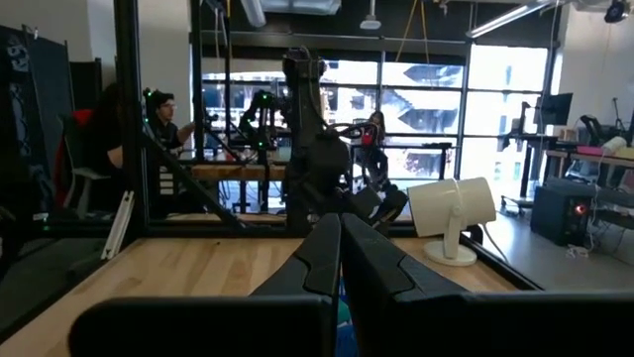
**Can you see whether the spot at [70, 240] or the spot at [427, 231] is farther from the camera?**
The spot at [70, 240].

**Can you see whether the spot at [68, 261] or the spot at [502, 79] is farther from the camera?**
The spot at [502, 79].

**Can you see whether the spot at [559, 238] or the spot at [119, 224] is farther from the camera?**
The spot at [559, 238].

**Can you tell how far the spot at [186, 86] is from the camera? No need to be exact. Say it as you would aloud.**
Three hundred thirty-eight centimetres.

**So how far is the spot at [427, 231] from the spot at [186, 86]? No need to be exact. Say it as you would aloud.**
Three hundred thirty-three centimetres.

**What is the Euclidean distance between the spot at [70, 240] and the spot at [68, 261]? No need to be exact. Say it as you would aloud.**
Thirteen centimetres.

